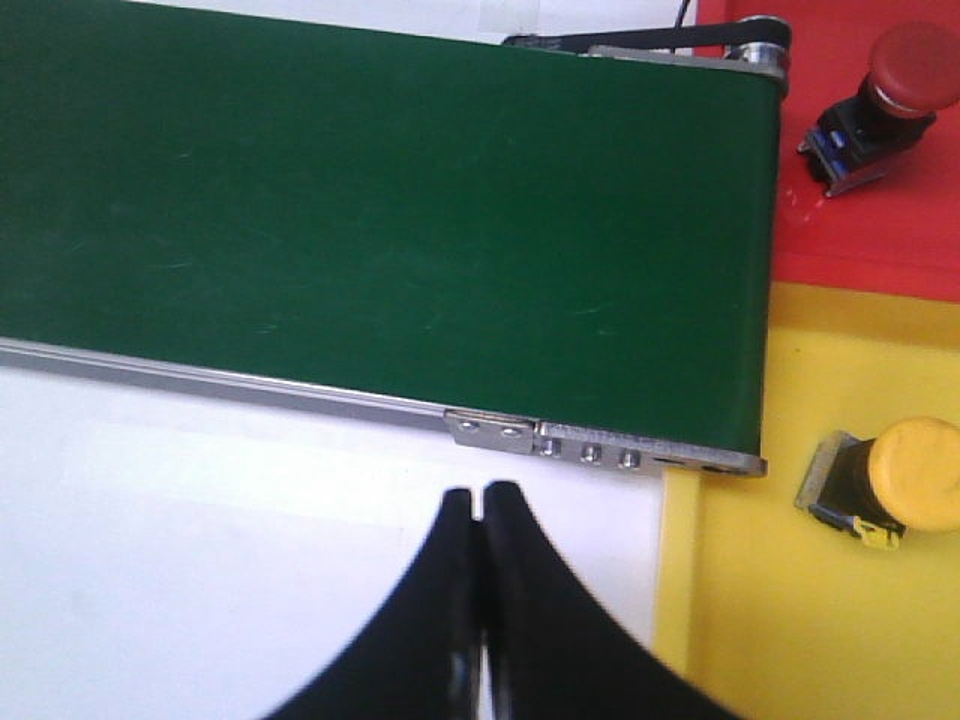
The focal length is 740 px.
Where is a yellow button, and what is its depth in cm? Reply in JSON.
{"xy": [915, 456], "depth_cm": 24.8}
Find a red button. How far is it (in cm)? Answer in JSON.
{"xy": [915, 59], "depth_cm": 28.4}
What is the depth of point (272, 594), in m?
0.314
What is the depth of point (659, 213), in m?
0.279
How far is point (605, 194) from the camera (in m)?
0.282
